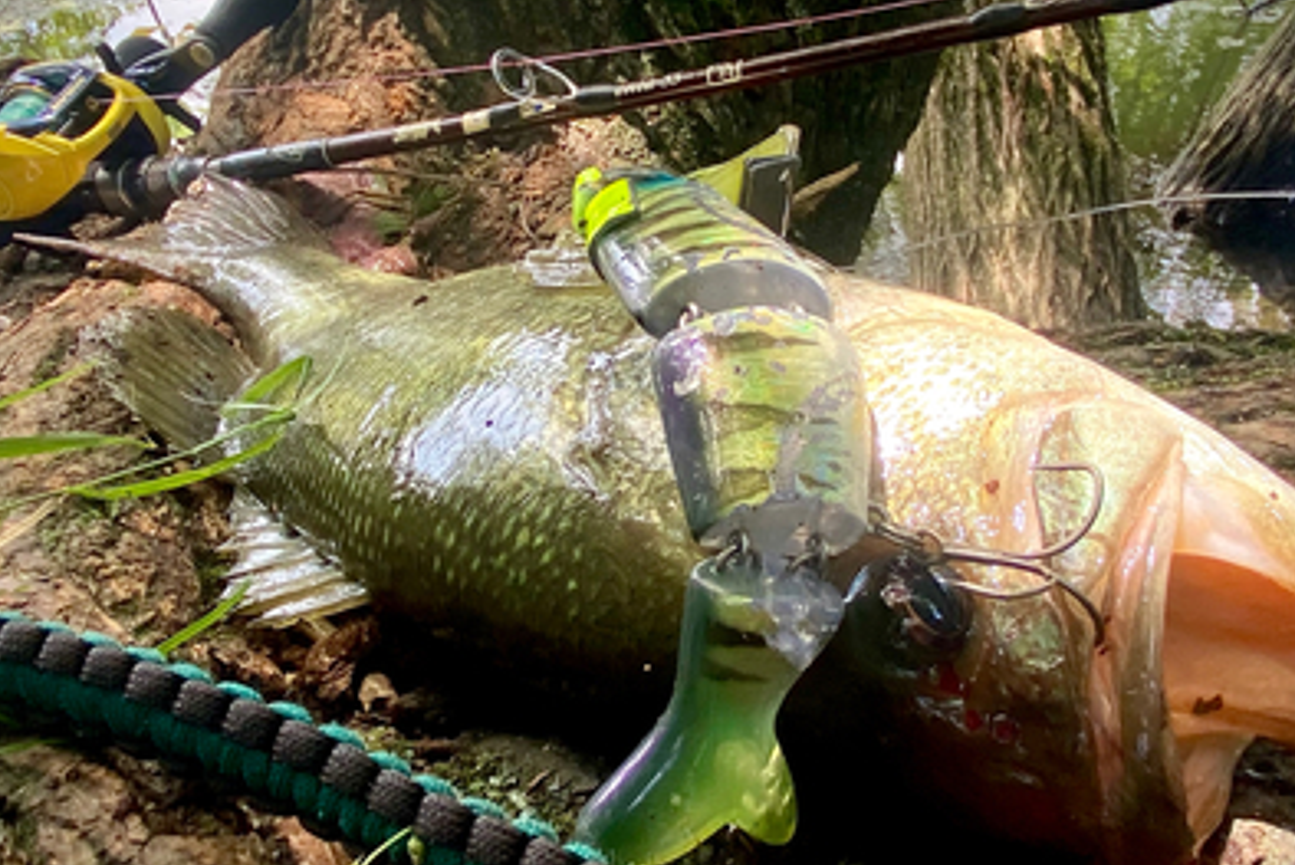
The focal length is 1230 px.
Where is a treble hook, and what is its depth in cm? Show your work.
Pixel: (1007, 560)
Endpoints: (872, 527), (1073, 547)
Span in pixels = sqrt((1073 - 872)^2 + (547 - 527)^2) = 202 px
Physical span: about 3.8 cm
Distance = focal length * physical span / span in pixels = 1230 * 3.8 / 202 = 23.1 cm
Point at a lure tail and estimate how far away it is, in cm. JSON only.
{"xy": [711, 728], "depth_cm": 21.6}
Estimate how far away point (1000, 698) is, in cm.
23.1
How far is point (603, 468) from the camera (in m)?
0.283
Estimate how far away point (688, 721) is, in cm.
21.7
